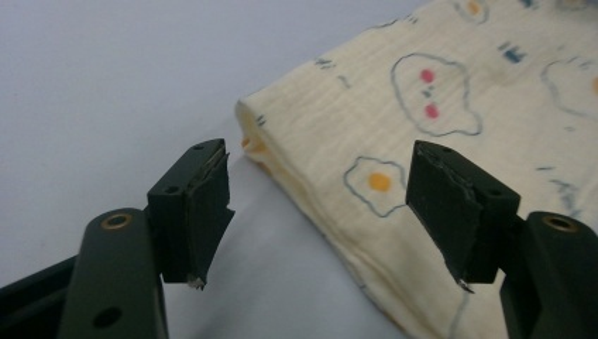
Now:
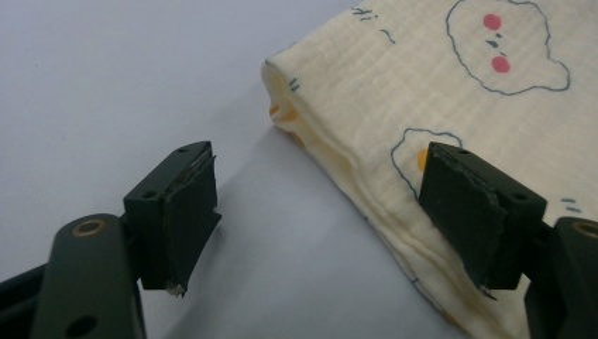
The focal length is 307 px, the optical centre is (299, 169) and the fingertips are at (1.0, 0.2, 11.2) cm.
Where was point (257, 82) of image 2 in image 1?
[229, 118]
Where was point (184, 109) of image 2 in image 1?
[162, 139]
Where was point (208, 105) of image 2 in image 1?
[184, 136]
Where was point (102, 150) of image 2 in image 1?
[84, 175]
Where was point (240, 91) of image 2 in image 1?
[213, 125]
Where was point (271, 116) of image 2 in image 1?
[243, 148]
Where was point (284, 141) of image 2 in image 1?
[254, 170]
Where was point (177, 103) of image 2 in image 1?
[156, 134]
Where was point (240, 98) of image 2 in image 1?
[214, 131]
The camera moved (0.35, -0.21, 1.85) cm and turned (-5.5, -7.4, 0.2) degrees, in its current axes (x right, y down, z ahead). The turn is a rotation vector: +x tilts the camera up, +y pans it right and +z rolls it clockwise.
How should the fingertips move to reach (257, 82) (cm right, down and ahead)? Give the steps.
Same point in image 1: (229, 118)
Lens distortion: small
With the camera's turn undone = (229, 118) rotated by (5.5, 7.4, -0.2) degrees = (269, 89)
Shift in x = 269 - 257 = 12 px
Pixels from centre = 269 - 299 = -30 px
Depth = (focal length × move right - pixels from centre × move ahead) / shift = (307 × 0.35 - (-30) × 1.85) / 12 = (107.45 - (-55.5)) / 12 = 162.95 / 12 = 13.6 cm
Right of the camera = (x - centre x) × depth / focal length = (257 - 299) × 13.6 / 307 = -1.9 cm
Down from the camera = (y - centre y) × depth / focal length = (82 - 169) × 13.6 / 307 = -3.9 cm
Offset = (right, down, depth) - fingertips = (-1.9, -3.9, 13.6) - (1.0, 0.2, 11.2) = (-2.9, -4.1, 2.4) cm
Between the fingers? no
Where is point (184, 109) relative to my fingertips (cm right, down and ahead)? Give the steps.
Same point in image 1: (162, 139)
Lens distortion: small
With the camera's turn undone = (162, 139) rotated by (5.5, 7.4, -0.2) degrees = (206, 111)
Shift in x = 206 - 184 = 22 px
Pixels from centre = 206 - 299 = -93 px
Depth = (focal length × move right - pixels from centre × move ahead) / shift = (307 × 0.35 - (-93) × 1.85) / 22 = (107.45 - (-172.05)) / 22 = 279.5 / 22 = 12.7 cm
Right of the camera = (x - centre x) × depth / focal length = (184 - 299) × 12.7 / 307 = -4.8 cm
Down from the camera = (y - centre y) × depth / focal length = (109 - 169) × 12.7 / 307 = -2.5 cm
Offset = (right, down, depth) - fingertips = (-4.8, -2.5, 12.7) - (1.0, 0.2, 11.2) = (-5.8, -2.7, 1.5) cm
Between the fingers? no
